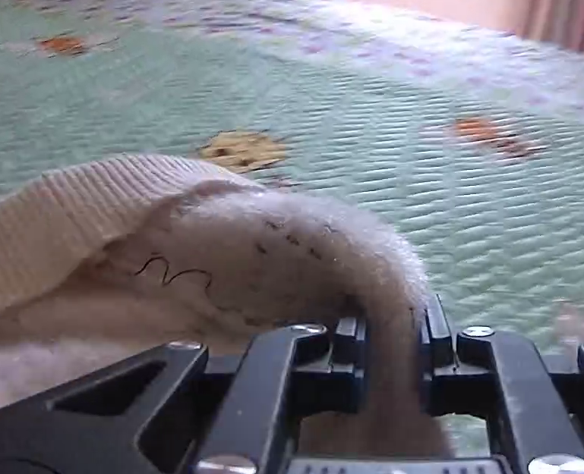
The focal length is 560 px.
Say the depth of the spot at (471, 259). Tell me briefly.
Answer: 0.395 meters.
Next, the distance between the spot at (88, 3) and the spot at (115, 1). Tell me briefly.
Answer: About 0.059 meters.
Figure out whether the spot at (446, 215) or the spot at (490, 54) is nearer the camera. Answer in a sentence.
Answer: The spot at (446, 215) is nearer.
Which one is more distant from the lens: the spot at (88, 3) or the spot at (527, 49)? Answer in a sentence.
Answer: That's the spot at (527, 49).
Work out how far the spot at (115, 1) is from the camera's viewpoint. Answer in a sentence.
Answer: I'd estimate 1.059 meters.
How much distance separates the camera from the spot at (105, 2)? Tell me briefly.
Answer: Roughly 1.043 meters from the viewpoint.
